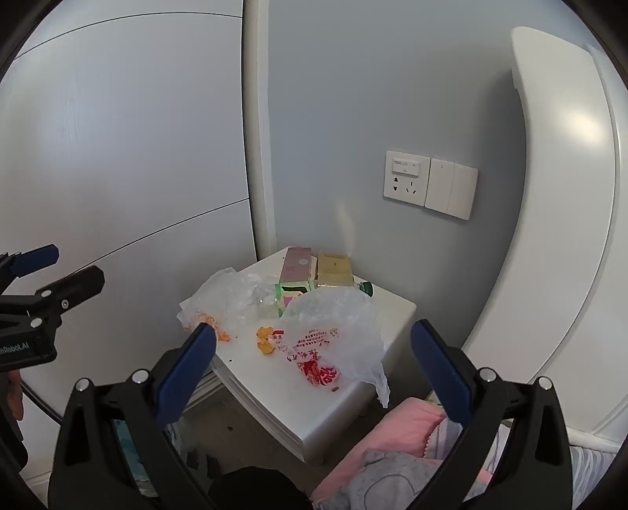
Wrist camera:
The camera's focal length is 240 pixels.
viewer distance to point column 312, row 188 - 0.55 meters
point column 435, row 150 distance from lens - 0.32 meters
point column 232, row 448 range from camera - 0.58 meters
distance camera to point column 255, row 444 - 0.61 meters
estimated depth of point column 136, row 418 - 0.04 meters
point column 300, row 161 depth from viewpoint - 0.54 meters
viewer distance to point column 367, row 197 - 0.46 meters
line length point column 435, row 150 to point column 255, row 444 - 0.92 meters
